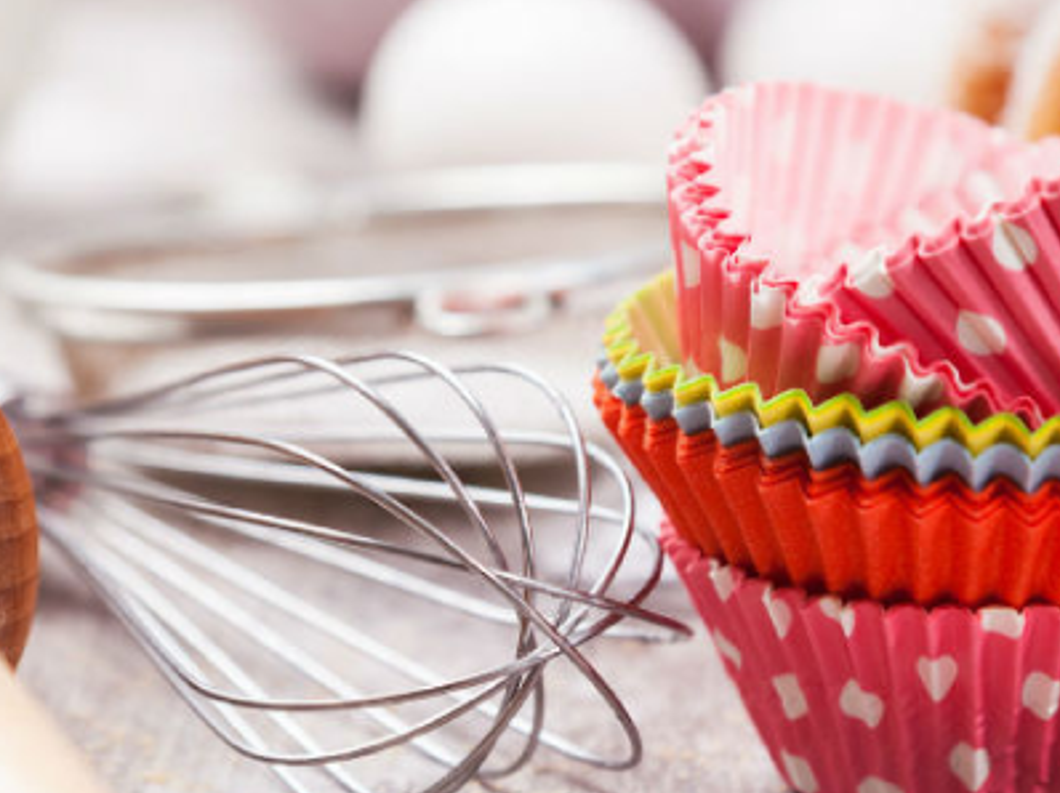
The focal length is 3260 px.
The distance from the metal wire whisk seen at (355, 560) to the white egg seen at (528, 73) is 0.115 m.
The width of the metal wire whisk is 0.052 m.
